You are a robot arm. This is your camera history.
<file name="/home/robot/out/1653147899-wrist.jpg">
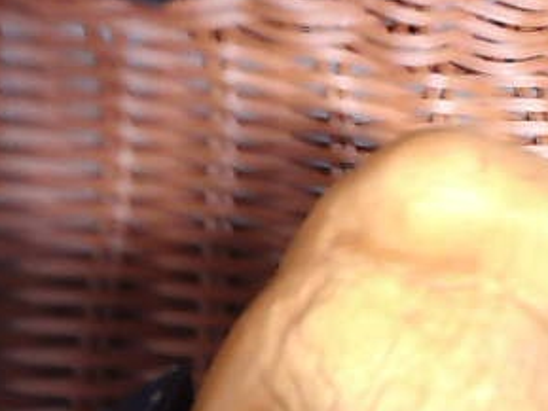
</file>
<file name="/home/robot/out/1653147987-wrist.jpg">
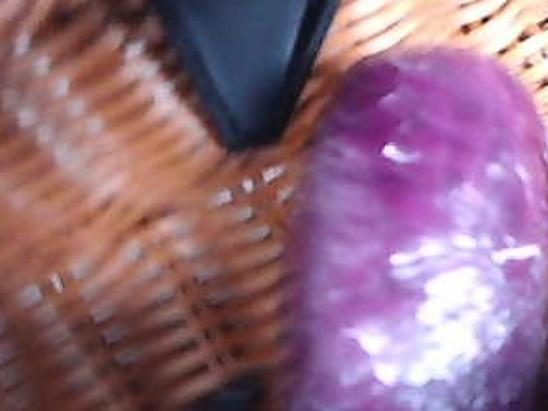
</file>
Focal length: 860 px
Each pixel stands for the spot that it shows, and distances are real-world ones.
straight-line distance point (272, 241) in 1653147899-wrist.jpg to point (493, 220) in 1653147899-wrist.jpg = 8.7cm
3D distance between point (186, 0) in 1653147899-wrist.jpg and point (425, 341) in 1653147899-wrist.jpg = 12.2cm
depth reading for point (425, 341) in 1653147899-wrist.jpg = 10.0cm
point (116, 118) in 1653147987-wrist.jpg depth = 18.4cm
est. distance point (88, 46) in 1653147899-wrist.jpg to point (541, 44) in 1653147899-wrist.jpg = 10.3cm
